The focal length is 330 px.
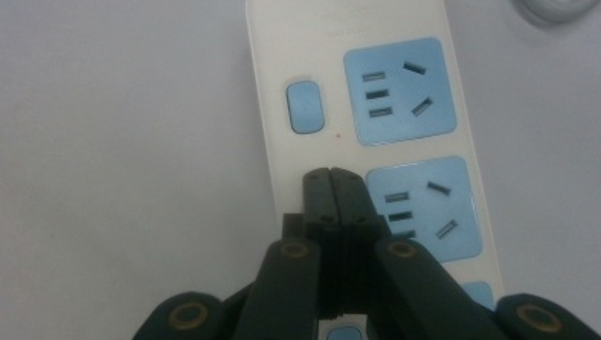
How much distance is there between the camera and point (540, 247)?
137 mm

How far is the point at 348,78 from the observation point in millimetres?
115

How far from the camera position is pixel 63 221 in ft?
0.47

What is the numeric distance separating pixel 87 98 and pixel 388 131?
0.13m

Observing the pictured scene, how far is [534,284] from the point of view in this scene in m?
0.14

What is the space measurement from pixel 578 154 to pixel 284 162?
0.416ft

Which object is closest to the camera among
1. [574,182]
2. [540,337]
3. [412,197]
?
[540,337]

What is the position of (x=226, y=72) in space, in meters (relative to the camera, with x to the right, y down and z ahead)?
(-0.033, -0.043, 0.146)

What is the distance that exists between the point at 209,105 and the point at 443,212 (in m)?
0.10

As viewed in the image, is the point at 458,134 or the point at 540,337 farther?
the point at 458,134

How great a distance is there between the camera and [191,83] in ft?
0.48

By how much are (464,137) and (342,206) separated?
0.06 metres

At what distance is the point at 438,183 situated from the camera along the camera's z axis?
110 millimetres

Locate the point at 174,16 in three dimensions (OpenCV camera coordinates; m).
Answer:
(-0.056, -0.069, 0.149)

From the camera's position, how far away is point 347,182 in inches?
3.81

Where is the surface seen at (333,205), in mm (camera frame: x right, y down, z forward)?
(8, 9, 81)

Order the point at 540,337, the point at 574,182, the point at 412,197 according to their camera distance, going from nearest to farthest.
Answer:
the point at 540,337
the point at 412,197
the point at 574,182

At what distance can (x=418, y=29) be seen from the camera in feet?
0.38

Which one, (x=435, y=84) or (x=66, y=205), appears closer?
(x=435, y=84)

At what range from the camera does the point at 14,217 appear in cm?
14.3

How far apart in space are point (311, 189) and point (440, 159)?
0.168 ft

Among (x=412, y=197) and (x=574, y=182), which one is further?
(x=574, y=182)
